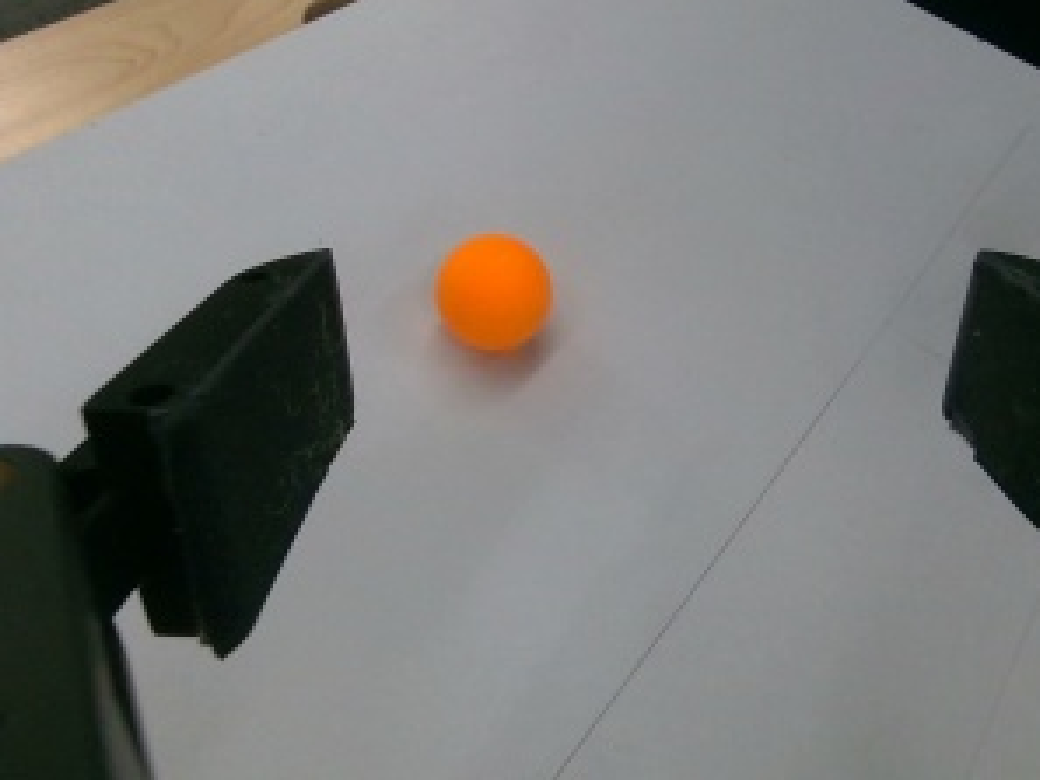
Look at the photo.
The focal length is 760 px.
Measure the width of the orange ball located at [491, 295] from the image.
[A] 0.05 m [B] 0.07 m [C] 0.11 m [D] 0.04 m
-> [D]
Tell me the distance between the camera and the orange ball located at [491, 295].
[A] 0.45 m [B] 0.25 m
-> [B]
